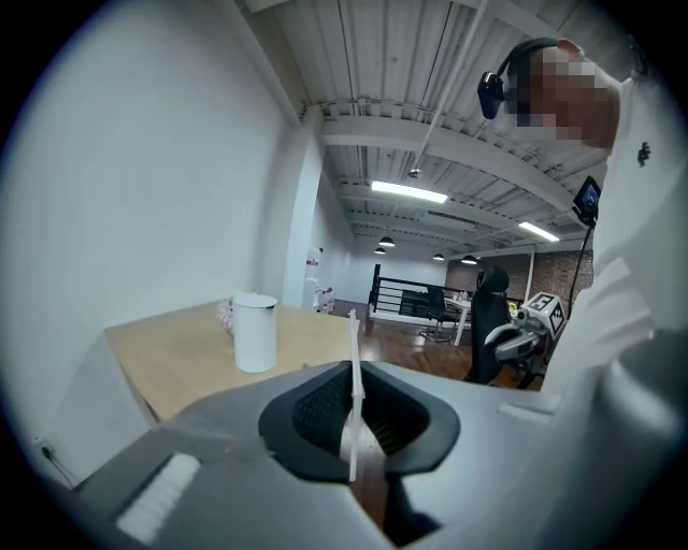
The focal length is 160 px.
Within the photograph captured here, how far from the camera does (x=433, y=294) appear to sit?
277.9 centimetres

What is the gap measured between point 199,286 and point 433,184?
11.707 ft

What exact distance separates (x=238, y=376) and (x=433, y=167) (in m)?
3.164

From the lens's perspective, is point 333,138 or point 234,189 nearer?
point 234,189

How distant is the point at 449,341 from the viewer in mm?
2664

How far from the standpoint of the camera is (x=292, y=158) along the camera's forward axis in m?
1.374

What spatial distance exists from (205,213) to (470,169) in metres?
3.195

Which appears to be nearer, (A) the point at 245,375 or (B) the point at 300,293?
(A) the point at 245,375

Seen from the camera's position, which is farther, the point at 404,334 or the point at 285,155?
the point at 404,334

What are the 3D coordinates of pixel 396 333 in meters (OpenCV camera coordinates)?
(0.896, 1.048, 2.824)

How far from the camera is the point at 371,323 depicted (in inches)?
125.63

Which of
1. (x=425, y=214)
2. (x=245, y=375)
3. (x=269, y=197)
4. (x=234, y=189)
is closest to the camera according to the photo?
(x=245, y=375)

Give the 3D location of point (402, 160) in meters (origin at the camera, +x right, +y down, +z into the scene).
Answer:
(0.874, -1.839, 2.180)

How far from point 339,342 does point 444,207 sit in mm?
3564

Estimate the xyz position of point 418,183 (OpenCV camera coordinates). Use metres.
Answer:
(1.348, -1.769, 2.681)

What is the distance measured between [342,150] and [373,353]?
3.077m

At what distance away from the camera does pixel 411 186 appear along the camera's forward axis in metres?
2.086

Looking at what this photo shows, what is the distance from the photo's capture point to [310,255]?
7.396 ft

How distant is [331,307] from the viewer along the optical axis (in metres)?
3.585

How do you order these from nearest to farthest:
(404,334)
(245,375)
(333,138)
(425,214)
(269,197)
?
(245,375) → (269,197) → (333,138) → (404,334) → (425,214)

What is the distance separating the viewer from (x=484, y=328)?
587mm

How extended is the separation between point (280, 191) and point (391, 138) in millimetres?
1342

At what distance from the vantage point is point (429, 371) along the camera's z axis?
1704mm
